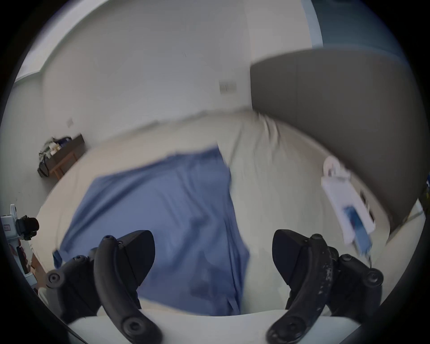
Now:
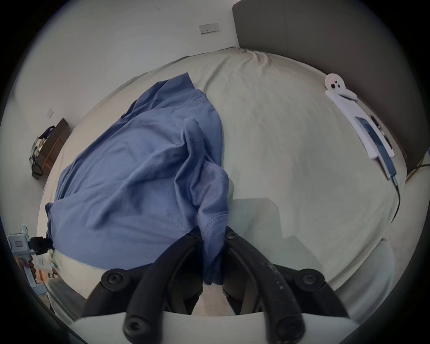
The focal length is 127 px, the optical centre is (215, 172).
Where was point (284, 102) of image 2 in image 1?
[284, 201]
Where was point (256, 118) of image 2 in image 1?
[261, 219]
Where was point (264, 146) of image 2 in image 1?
[263, 243]
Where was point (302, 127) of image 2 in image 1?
[292, 227]
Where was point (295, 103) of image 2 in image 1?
[292, 201]
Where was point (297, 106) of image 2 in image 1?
[293, 204]
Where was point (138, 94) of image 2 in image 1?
[162, 153]
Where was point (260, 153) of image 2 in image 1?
[259, 249]
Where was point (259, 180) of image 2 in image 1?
[256, 266]
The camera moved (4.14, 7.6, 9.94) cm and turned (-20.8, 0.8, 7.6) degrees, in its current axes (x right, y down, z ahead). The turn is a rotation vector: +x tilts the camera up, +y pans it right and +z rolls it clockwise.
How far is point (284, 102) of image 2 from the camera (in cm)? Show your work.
In image 1: (284, 201)
Lens distortion: too large to triangulate
Depth by eye ≈ 19.4 cm
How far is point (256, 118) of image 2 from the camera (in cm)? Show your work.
In image 1: (261, 219)
Lens distortion: too large to triangulate
Depth by eye ≈ 18.1 cm
